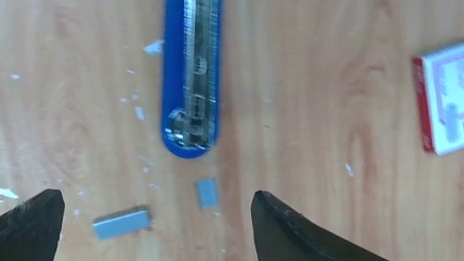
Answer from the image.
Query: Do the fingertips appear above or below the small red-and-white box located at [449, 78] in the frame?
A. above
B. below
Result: B
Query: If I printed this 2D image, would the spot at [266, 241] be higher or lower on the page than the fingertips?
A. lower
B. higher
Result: A
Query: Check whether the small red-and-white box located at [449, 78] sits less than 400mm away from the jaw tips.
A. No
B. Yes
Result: B
